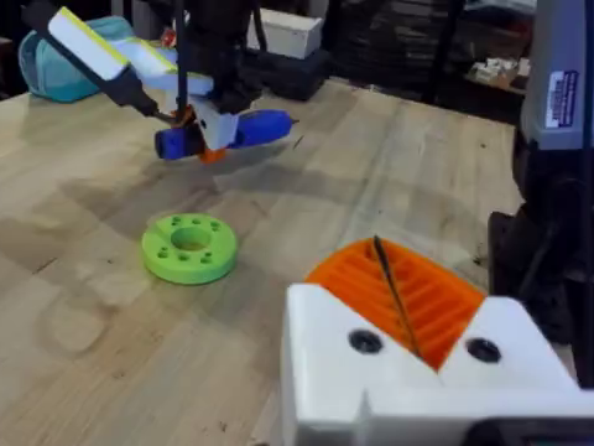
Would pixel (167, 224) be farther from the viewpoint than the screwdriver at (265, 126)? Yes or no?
no
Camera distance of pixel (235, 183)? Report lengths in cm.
Roughly 56.1 centimeters from the viewpoint.
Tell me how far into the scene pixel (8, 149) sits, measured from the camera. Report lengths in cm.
54.2 centimeters.
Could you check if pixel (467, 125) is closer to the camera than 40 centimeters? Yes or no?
no
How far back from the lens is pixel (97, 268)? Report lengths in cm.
40.0 centimeters from the camera.
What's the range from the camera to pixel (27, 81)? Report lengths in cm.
The camera is 66.7 centimeters from pixel (27, 81).
